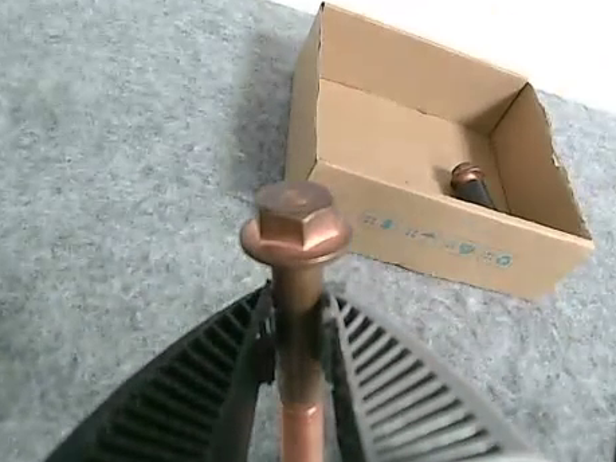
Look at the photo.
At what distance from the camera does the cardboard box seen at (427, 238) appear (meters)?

0.295

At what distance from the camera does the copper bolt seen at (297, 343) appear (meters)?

0.119

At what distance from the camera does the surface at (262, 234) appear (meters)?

0.112

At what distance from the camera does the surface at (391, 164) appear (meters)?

0.363

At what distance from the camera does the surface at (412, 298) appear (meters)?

0.302

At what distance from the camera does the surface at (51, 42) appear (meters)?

0.329

